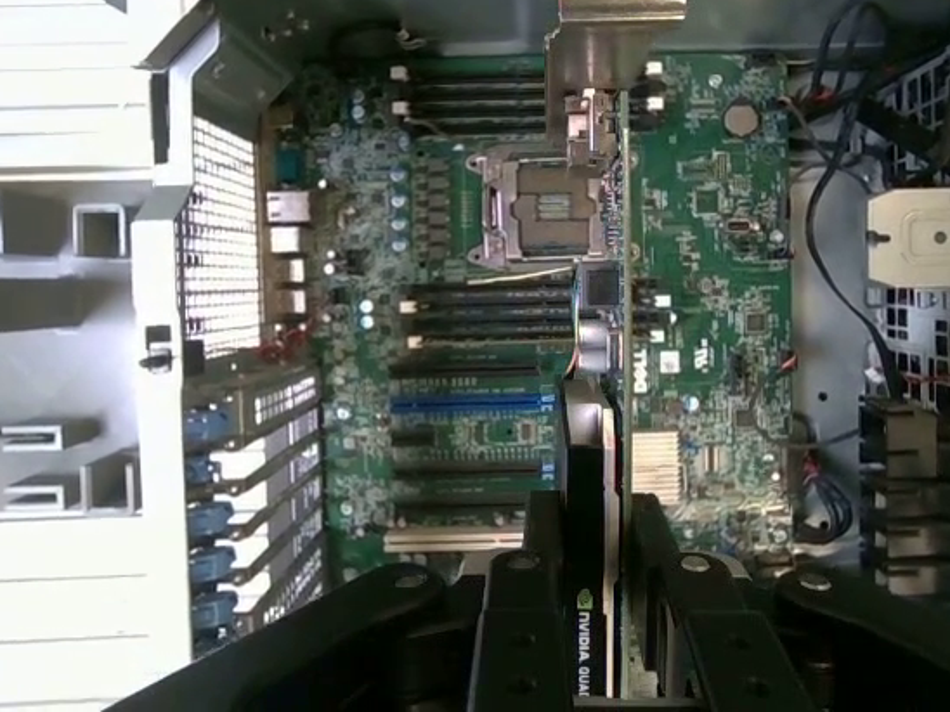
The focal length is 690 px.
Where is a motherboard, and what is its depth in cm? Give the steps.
Pixel: (481, 265)
Opposite edges: (308, 320), (790, 305)
Size in pixels = √((790 − 308)² + (320 − 305)²) = 482 px
Real size ≈ 28.8 cm
Distance = focal length × real size / size in pixels = 690 × 28.8 / 482 = 41.2 cm
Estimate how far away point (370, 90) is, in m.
0.404
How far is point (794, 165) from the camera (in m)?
0.421
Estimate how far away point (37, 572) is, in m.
0.434
